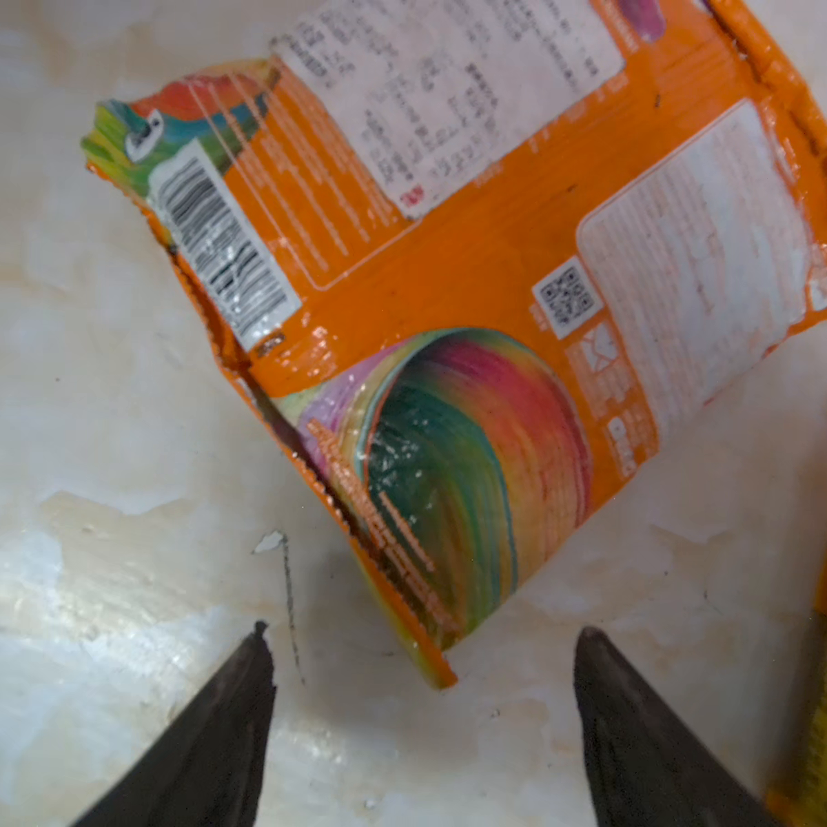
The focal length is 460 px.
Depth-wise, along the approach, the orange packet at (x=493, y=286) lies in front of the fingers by 0.9 in.
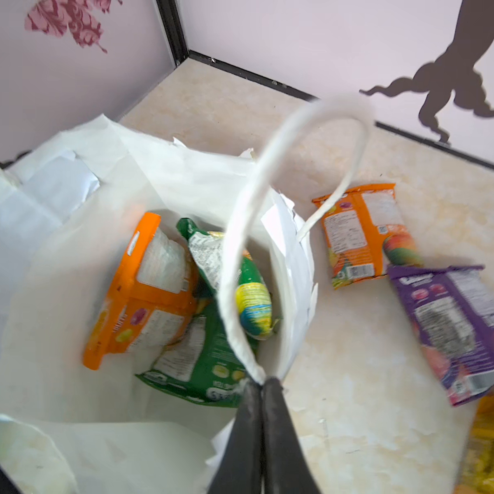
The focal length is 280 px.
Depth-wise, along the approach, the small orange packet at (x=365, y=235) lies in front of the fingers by 11.3 in.
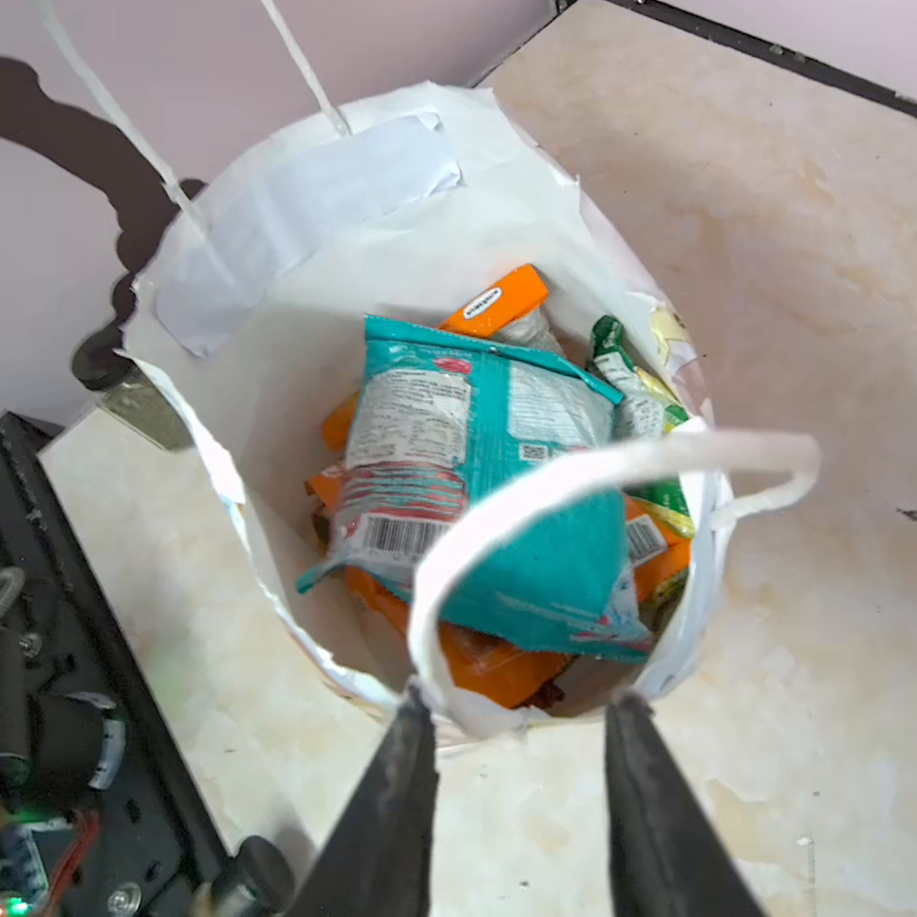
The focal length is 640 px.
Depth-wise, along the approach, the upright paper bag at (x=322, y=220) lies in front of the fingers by 9.0 in.
